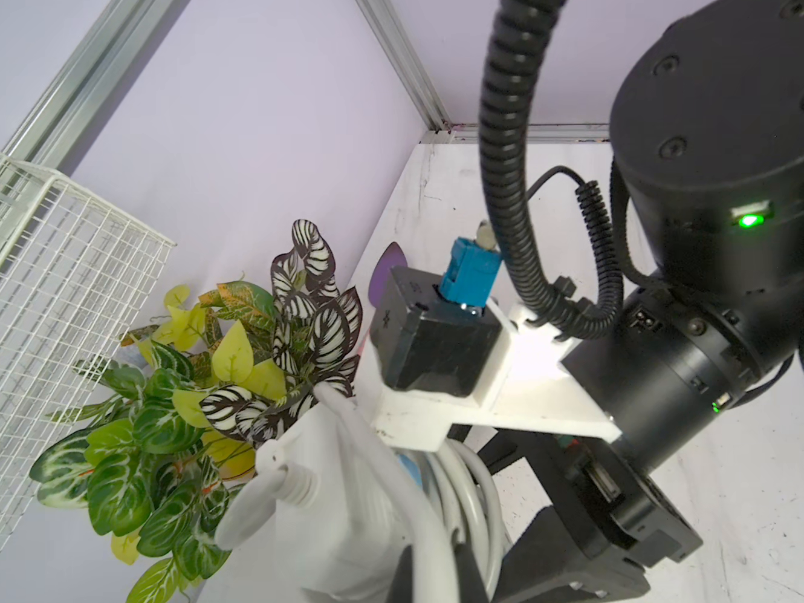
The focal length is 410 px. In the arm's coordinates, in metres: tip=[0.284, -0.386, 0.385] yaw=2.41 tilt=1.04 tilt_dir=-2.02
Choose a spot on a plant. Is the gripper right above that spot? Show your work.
Plant: pixel (150, 467)
Where the gripper would land: (442, 567)
Offset right in the image ≈ -0.305 m
Offset up in the image ≈ 0.073 m
Image right, in the arm's axes = (cos(yaw), sin(yaw)) = (cos(2.41), sin(2.41)) = (-0.744, 0.668)
Image up, in the arm's axes = (-sin(yaw), cos(yaw)) = (-0.668, -0.744)
Move = offset right × image right + offset up × image up = -0.305 × (-0.744, 0.668) + 0.073 × (-0.668, -0.744) = (0.178, -0.258) m
Goal = tip + move = (0.284, -0.386) + (0.178, -0.258) = (0.462, -0.644) m
Length of the move = √(0.178² + (-0.258)²) = 0.313 m
Lined up (within 0.02 m)? 0.313 ≥ 0.02, so no
